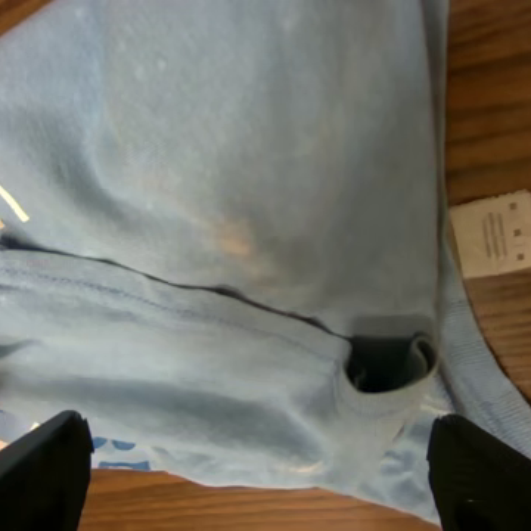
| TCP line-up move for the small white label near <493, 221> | 7.1 centimetres to the right; 2.3 centimetres up. |
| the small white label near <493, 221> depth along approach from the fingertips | 6.6 centimetres. |
